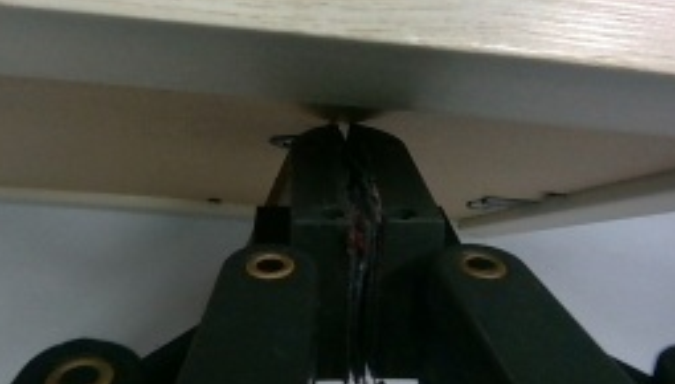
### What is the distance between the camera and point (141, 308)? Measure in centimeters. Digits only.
21.8

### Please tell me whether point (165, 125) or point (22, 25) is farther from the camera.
point (165, 125)

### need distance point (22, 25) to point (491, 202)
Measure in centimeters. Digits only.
17.7

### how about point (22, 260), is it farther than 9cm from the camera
yes

